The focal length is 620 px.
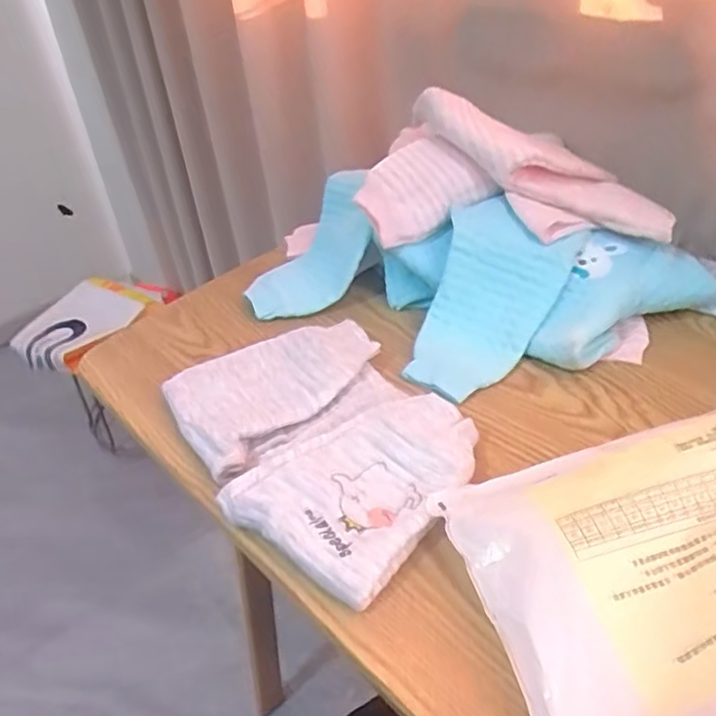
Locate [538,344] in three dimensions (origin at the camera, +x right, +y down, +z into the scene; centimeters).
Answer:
(16.9, -1.3, 58.3)

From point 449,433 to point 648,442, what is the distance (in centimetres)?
13.9

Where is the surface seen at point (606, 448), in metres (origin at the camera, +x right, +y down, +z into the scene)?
(0.173, 0.063, 0.434)

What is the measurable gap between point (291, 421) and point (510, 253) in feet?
0.87

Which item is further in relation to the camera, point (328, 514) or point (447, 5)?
point (447, 5)

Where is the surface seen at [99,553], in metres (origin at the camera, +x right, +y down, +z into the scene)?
(-0.572, 0.433, 1.377)

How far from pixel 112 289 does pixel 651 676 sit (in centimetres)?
164.4

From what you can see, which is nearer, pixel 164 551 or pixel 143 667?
pixel 143 667

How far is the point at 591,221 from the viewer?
61.6 cm

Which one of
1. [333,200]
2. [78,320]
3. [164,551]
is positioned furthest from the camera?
[78,320]

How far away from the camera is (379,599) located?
0.40 metres

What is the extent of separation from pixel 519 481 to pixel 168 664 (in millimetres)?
1018

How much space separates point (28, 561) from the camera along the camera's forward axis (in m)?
1.36

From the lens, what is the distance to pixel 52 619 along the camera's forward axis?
4.158 feet

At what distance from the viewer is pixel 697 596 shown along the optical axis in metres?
0.35

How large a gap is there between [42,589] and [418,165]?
3.966ft

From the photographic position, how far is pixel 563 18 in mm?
822

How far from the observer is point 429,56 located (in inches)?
32.21

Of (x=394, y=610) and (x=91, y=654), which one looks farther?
(x=91, y=654)

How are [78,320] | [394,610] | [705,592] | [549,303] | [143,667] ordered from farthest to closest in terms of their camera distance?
[78,320] → [143,667] → [549,303] → [394,610] → [705,592]

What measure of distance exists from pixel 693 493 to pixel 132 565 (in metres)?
1.25

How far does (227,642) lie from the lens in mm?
1200

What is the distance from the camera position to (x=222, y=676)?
1150 millimetres
